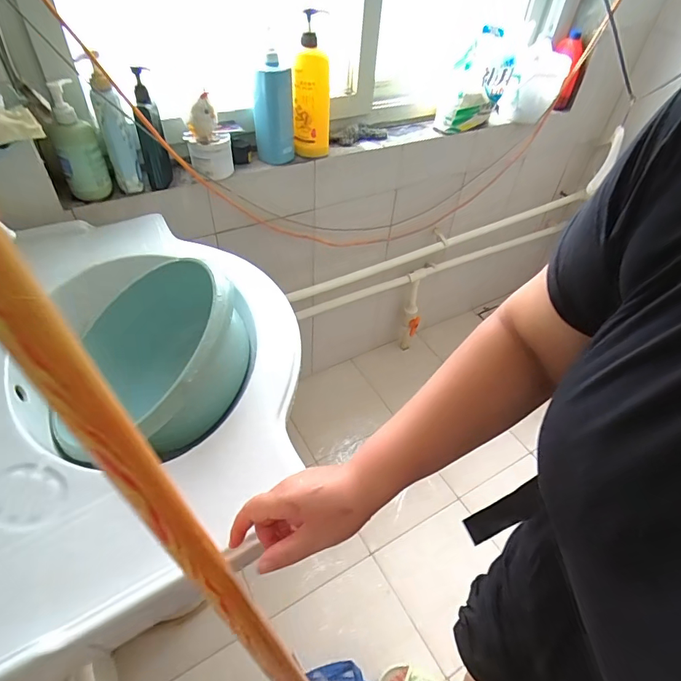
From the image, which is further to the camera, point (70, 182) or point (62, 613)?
point (70, 182)

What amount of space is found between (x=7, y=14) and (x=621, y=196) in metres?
0.796

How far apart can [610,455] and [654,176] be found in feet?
0.481

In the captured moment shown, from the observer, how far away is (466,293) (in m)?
1.822

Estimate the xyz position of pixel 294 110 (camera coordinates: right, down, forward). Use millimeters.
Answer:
(-98, -495, 942)

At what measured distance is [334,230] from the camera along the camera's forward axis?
1158 millimetres

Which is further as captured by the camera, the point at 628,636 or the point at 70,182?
the point at 70,182

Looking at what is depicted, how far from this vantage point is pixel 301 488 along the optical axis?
1.226ft

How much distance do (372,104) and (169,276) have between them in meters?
0.766

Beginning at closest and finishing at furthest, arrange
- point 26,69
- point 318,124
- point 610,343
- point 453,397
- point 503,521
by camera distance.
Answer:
point 610,343, point 453,397, point 503,521, point 26,69, point 318,124

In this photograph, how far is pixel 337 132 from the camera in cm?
107.4

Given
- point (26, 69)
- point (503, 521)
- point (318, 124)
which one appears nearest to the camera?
point (503, 521)

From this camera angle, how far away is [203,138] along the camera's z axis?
0.872 meters

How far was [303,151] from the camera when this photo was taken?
3.273 feet

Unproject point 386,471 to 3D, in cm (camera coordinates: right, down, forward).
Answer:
(4.0, 11.3, 38.0)

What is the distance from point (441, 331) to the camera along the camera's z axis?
1.841 meters

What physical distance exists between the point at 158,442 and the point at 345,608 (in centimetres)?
76.8

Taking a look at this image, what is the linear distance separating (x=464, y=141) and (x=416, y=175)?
0.176m

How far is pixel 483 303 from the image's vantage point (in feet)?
6.227

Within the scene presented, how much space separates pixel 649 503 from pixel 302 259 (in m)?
1.016

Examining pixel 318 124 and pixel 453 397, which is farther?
pixel 318 124

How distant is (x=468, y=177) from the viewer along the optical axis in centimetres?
127.6

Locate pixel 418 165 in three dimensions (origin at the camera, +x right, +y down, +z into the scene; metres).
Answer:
(0.210, -0.470, 1.169)
